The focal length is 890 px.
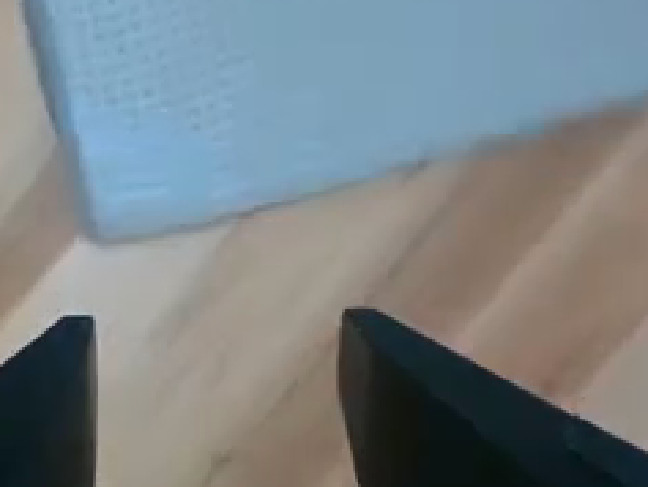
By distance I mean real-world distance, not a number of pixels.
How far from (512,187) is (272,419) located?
0.122m

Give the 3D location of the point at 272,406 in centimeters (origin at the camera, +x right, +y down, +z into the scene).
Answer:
(-2.0, 6.0, 33.4)

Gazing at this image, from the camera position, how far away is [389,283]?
339 mm

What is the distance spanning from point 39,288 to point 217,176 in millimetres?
81

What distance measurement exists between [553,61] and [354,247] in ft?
0.327

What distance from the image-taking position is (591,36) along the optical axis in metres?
0.347

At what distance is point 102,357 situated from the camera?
1.085 ft

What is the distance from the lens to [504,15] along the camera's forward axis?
13.63 inches

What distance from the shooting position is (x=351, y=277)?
338mm

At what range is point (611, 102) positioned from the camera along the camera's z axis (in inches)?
13.64

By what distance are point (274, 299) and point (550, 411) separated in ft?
0.837

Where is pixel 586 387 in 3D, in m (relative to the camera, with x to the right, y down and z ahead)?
(0.089, 0.050, 0.341)

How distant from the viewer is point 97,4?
33.7cm

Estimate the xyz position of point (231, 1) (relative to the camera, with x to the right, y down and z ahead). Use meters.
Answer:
(-0.036, -0.094, 0.340)

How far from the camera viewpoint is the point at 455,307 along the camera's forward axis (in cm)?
34.0

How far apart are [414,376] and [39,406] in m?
0.036

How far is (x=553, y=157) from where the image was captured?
34.5 centimetres

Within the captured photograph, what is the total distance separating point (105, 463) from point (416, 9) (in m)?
0.208
